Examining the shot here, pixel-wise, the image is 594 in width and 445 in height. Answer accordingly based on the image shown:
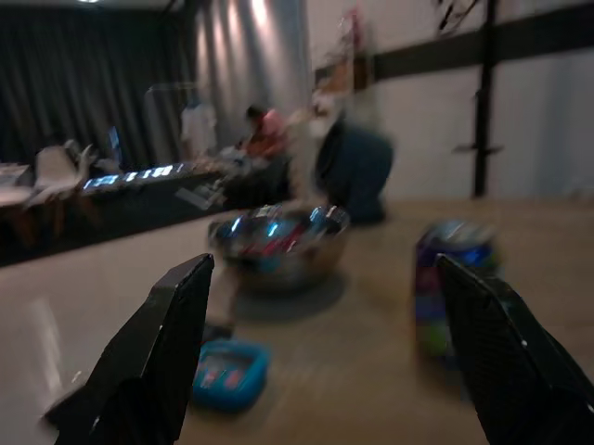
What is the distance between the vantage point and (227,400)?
24.6 cm

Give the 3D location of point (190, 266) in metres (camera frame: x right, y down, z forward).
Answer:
(-0.028, 0.012, 0.095)

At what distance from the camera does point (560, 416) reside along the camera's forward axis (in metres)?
0.061

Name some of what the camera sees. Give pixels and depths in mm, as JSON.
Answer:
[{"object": "blue gadget", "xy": [226, 372], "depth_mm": 267}]

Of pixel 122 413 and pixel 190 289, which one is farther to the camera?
pixel 190 289

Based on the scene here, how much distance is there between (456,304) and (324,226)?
36.9 cm

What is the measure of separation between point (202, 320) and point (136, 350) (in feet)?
0.098

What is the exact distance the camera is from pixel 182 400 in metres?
0.078

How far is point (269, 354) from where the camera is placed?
302 mm

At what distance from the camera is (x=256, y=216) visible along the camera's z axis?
497 millimetres

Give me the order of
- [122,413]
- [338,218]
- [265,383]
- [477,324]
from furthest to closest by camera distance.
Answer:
[338,218], [265,383], [477,324], [122,413]

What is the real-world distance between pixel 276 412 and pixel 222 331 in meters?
0.113

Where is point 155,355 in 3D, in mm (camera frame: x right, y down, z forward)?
(-27, 25, 67)

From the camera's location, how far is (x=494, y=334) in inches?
3.03

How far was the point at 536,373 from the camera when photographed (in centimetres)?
6.5

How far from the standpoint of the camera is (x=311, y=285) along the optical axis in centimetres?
40.8

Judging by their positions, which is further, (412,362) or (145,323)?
(412,362)
